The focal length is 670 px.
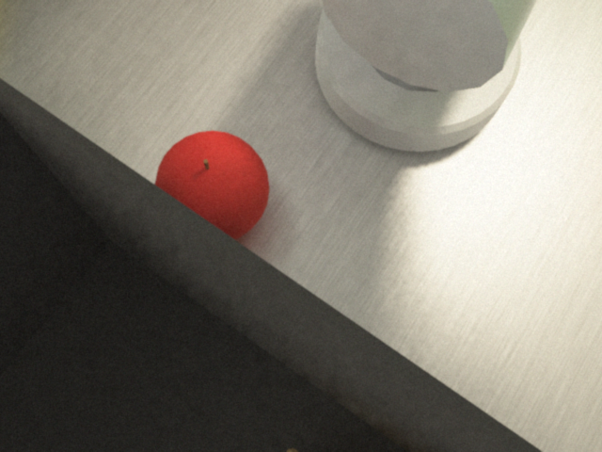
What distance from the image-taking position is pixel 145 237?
0.323 meters

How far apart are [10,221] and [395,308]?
0.242m

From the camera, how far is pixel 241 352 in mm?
429

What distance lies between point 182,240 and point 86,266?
0.202 metres

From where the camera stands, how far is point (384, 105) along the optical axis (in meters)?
0.449

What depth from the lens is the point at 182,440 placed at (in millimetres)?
412

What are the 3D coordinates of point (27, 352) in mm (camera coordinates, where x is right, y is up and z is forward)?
(-172, -80, 425)

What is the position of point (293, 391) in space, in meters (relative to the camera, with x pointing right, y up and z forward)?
(-0.005, -0.104, 0.423)

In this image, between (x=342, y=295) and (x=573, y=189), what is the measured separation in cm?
18.2

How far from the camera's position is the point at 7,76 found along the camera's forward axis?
1.592ft

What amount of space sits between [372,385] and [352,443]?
15.8 cm

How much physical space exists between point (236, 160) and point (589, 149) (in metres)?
0.260

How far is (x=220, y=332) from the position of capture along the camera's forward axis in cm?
43.2

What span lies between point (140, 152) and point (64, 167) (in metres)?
0.184

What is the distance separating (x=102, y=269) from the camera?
0.442m

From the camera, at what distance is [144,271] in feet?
1.453

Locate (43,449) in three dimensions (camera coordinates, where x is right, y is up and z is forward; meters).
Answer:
(-0.156, -0.135, 0.408)

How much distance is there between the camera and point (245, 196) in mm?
403
